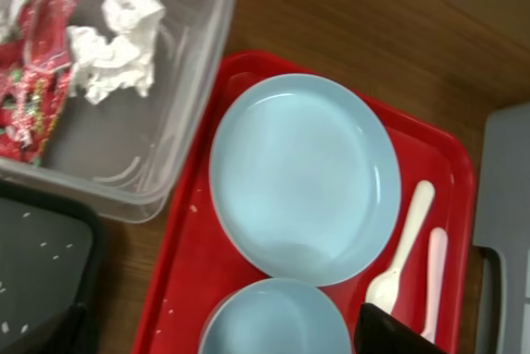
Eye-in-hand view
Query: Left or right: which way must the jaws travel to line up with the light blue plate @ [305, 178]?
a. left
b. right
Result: b.
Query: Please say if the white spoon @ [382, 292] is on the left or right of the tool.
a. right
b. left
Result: a.
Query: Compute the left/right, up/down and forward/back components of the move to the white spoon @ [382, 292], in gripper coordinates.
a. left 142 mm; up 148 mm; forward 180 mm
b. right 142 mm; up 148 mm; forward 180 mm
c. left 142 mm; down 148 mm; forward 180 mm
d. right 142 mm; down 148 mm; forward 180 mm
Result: d.
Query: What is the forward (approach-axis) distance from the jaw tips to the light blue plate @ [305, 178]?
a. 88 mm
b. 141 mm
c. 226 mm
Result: c.
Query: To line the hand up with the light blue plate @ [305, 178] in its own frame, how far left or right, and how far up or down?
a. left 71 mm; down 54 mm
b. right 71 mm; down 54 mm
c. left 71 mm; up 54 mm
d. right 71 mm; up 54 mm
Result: b.
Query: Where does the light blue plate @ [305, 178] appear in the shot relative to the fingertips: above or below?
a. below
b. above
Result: b.
